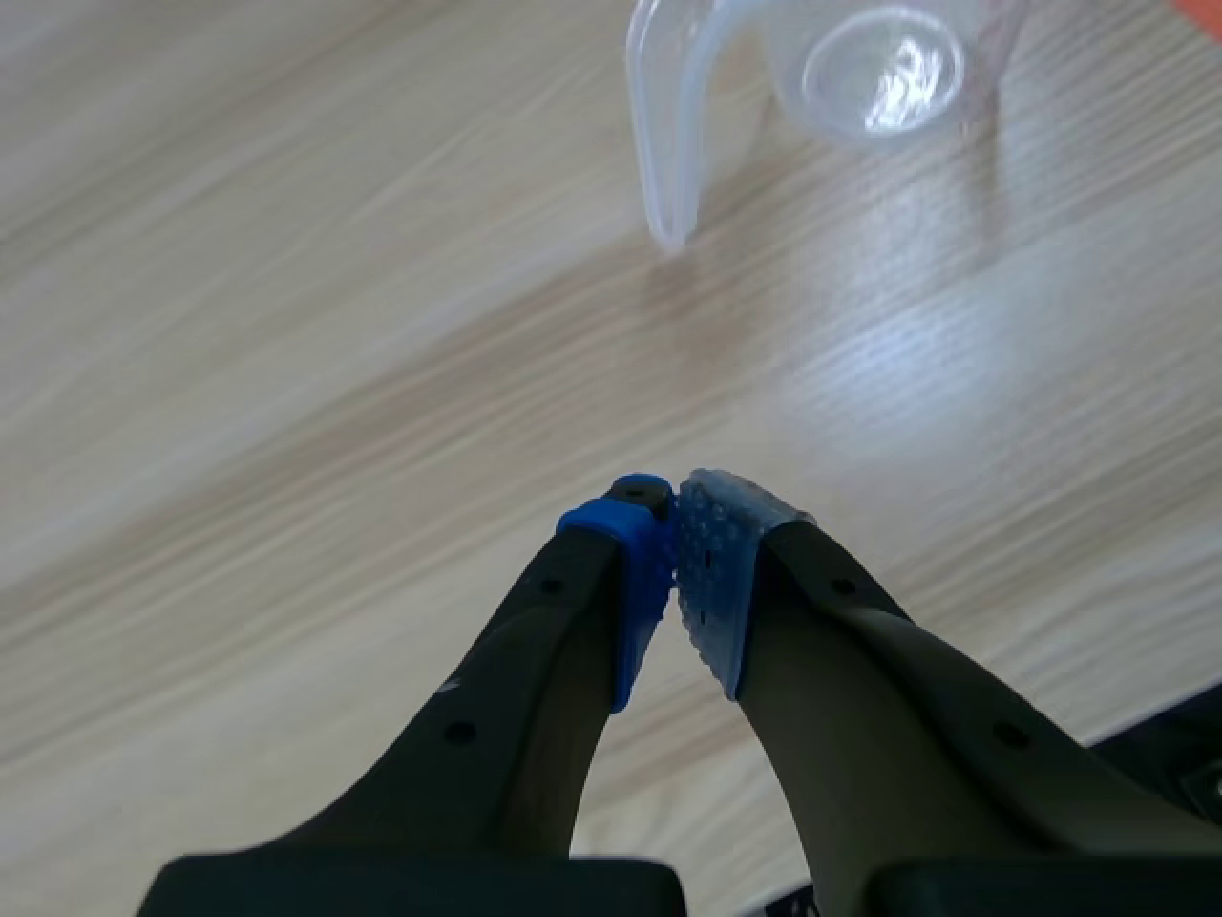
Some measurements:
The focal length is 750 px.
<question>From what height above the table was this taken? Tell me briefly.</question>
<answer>The lens's height over the table is 0.213 m.</answer>
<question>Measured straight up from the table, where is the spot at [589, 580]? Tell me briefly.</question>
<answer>The spot at [589, 580] is 0.128 m above the table.</answer>
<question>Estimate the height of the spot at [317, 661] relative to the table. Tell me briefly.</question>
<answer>Relative to the table, the height of the spot at [317, 661] is 0.000 m.</answer>
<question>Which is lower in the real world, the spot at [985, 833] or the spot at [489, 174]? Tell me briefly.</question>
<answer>Of the spot at [985, 833] and the spot at [489, 174], the spot at [489, 174] is lower.</answer>
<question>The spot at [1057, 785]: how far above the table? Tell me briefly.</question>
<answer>The spot at [1057, 785] is 0.143 m above the table.</answer>
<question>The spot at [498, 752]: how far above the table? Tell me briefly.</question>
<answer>Measured up from the table, the spot at [498, 752] is at 0.150 m.</answer>
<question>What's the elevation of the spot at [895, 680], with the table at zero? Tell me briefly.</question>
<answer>Measured up from the table, the spot at [895, 680] is at 0.134 m.</answer>
